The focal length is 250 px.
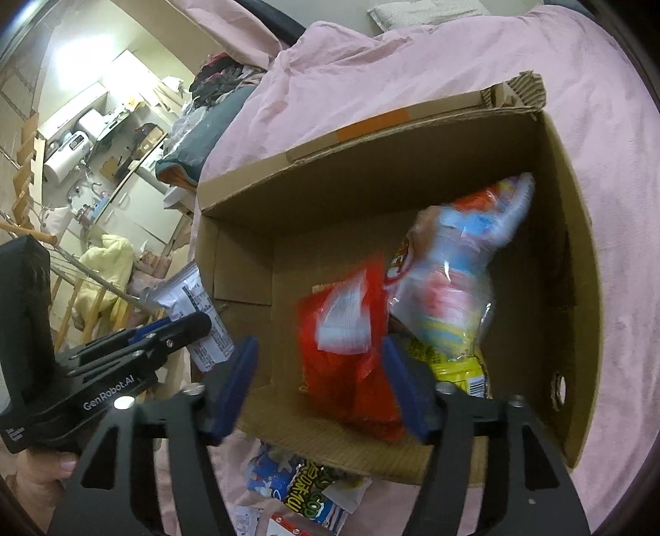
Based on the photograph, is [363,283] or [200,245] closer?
[363,283]

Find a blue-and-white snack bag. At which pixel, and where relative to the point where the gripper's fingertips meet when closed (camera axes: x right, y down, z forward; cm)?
(453, 264), offset (6.3, -4.1, -1.9)

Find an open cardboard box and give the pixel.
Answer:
(569, 230)

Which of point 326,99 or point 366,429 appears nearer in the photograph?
point 366,429

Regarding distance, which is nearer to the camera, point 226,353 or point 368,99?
point 226,353

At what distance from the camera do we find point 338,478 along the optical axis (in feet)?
0.47

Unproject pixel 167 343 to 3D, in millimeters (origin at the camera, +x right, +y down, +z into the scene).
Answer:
(-93, 42, 132)

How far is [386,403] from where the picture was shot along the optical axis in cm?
13.7

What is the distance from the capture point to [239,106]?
0.53m

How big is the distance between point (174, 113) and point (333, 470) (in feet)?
10.37

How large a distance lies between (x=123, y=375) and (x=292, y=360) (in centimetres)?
18.0

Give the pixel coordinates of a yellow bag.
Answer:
(449, 363)

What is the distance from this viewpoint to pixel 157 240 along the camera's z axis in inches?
82.34

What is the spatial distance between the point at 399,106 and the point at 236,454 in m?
0.59

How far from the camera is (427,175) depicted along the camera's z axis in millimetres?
152

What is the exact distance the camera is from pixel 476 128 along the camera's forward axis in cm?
9.9

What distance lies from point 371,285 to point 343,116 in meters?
0.42

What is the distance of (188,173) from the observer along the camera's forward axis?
418 millimetres

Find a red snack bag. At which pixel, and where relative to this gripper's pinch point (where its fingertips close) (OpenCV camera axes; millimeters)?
(342,354), offset (13, 14, 27)

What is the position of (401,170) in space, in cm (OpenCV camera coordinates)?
(5.3, -6.8, 14.9)

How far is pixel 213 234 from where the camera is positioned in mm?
224
